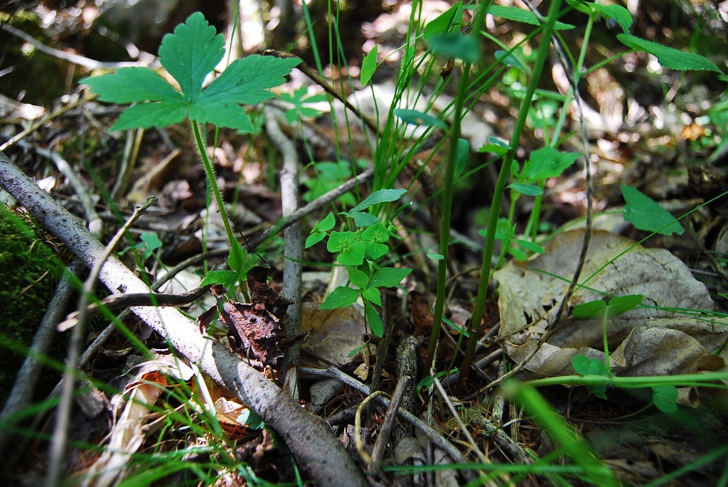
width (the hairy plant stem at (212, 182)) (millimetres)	3
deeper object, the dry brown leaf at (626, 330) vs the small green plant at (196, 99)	dry brown leaf
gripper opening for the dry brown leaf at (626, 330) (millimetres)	74
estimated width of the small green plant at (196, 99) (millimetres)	96
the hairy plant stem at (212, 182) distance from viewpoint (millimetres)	246
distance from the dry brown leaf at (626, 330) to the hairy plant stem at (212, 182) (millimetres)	244
